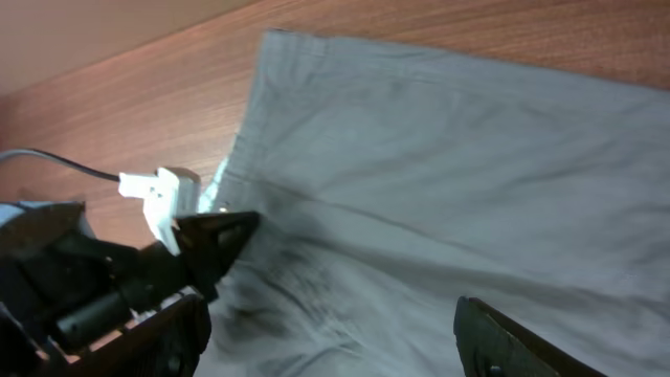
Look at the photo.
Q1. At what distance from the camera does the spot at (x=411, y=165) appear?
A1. 34.3 centimeters

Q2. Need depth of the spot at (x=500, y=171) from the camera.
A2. 30.9 centimeters

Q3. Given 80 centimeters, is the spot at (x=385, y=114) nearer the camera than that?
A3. yes

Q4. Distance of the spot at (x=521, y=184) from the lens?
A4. 30.0 centimeters

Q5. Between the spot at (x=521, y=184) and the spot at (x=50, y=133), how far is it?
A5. 78.1 centimeters

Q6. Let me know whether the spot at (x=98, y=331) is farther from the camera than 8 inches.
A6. yes

